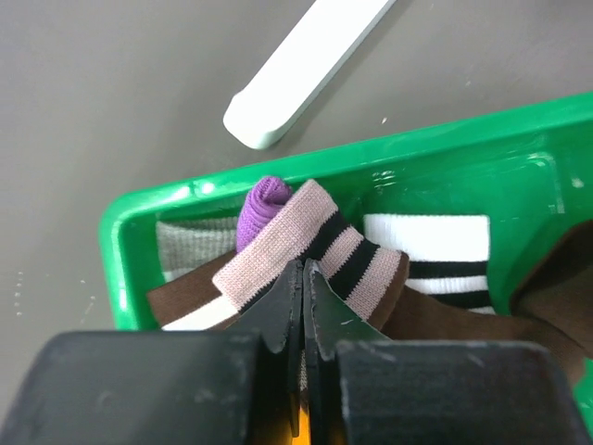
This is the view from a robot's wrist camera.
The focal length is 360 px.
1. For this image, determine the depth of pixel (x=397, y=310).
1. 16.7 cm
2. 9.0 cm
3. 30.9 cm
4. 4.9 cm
1
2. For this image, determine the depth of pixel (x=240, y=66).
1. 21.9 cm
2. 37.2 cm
1
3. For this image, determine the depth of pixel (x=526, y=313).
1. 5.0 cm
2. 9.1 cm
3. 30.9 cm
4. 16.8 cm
4
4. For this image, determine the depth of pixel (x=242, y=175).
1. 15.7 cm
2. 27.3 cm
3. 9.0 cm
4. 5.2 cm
1
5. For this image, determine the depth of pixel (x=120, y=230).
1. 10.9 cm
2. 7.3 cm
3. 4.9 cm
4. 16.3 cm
4
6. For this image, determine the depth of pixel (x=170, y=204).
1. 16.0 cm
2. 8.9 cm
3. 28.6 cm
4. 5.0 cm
1
